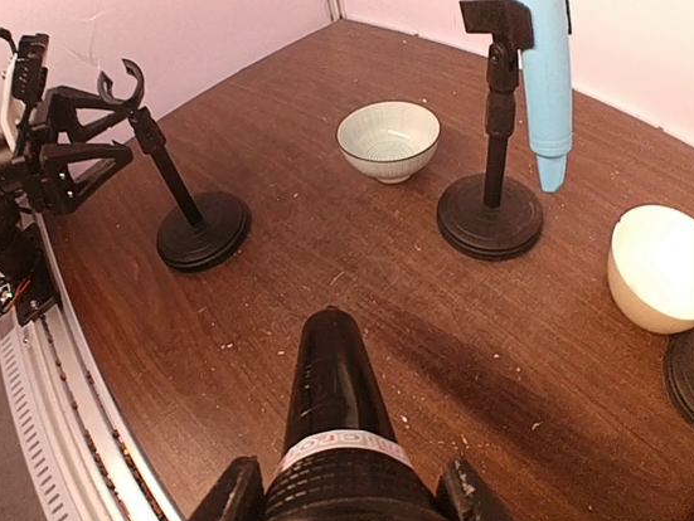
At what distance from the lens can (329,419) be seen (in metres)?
0.105

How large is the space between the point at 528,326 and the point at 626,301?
3.44 inches

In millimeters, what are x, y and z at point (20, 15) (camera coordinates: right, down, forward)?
(-504, -374, 447)

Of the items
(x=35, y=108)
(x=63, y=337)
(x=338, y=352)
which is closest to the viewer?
(x=338, y=352)

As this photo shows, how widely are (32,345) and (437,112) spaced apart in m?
0.595

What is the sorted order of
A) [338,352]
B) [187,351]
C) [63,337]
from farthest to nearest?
[63,337] → [187,351] → [338,352]

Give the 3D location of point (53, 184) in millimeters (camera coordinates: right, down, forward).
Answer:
(-235, -60, 283)

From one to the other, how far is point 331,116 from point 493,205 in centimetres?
28.3

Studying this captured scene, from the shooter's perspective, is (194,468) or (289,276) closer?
(194,468)

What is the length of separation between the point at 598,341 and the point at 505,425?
0.112 meters

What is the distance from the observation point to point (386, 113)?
475 mm

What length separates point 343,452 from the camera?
0.285 feet

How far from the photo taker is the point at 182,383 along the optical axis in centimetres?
35.8

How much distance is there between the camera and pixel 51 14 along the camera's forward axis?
18.98 inches

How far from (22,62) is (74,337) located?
0.990 ft

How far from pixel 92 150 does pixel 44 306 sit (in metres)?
0.261

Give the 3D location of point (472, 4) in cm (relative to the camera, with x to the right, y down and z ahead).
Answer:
(8.9, -17.8, 25.3)

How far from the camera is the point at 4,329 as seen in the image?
0.427 metres

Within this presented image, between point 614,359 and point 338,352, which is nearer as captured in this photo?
point 338,352

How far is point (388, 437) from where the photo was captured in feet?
0.326

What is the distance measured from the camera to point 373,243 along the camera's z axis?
42.2 cm

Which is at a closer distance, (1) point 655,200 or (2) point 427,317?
(2) point 427,317

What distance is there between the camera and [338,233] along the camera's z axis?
43.7cm
